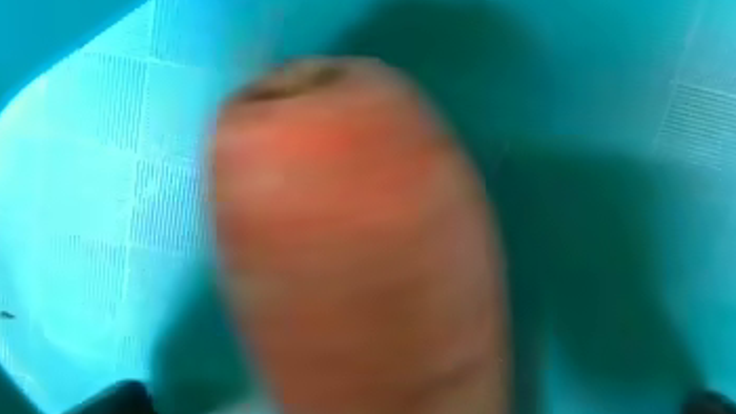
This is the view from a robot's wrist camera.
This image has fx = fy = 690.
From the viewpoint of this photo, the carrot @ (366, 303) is 7 centimetres away.
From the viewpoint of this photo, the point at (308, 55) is 8 centimetres away.
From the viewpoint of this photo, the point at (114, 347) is 10 centimetres away.
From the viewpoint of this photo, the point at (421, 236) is 7 centimetres away.
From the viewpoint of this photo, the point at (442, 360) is 8 centimetres away.
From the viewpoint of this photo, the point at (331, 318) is 8 centimetres away.
